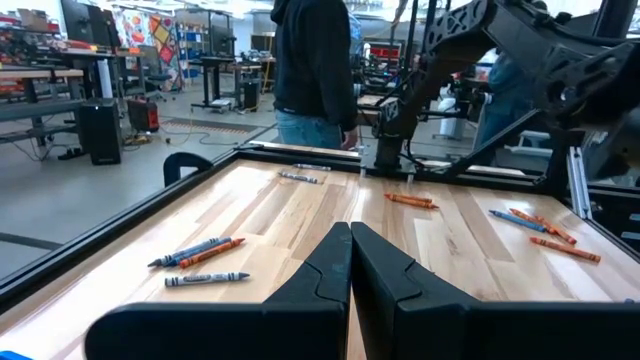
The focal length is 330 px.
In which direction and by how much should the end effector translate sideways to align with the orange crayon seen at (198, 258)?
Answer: It comes to 17 cm left.
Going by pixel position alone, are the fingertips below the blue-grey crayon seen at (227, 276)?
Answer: No.
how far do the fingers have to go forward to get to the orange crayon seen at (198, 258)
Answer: 25 cm in the pointing direction.
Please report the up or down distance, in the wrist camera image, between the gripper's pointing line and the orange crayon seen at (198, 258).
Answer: Shift 17 cm down to line up.
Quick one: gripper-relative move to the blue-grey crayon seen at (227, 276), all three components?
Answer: You'd move 12 cm left, 17 cm down and 22 cm forward.
